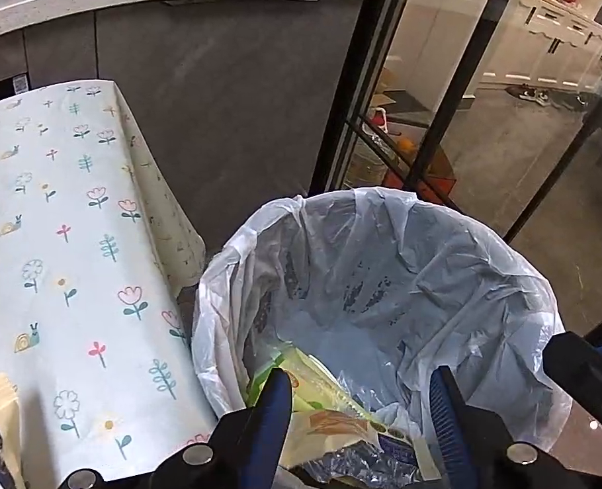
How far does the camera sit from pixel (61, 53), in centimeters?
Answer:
51.3
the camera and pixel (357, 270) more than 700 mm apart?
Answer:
no
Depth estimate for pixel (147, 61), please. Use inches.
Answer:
24.0
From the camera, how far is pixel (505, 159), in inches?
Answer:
25.2
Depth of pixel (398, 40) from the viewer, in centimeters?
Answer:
82.0
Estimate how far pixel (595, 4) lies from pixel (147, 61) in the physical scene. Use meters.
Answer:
0.704
